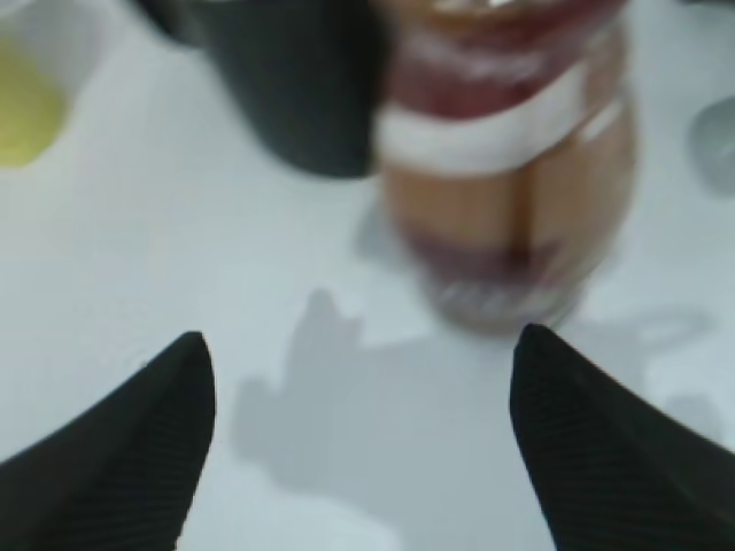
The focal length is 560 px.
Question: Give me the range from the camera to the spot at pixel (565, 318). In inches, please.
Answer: 6.1 inches

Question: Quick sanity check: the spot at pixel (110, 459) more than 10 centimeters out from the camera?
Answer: no

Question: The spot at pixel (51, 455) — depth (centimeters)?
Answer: 7.3 centimeters

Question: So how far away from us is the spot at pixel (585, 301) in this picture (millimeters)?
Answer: 156 millimeters

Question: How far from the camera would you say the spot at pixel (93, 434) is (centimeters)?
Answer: 7.8 centimeters

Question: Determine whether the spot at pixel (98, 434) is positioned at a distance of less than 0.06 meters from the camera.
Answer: no

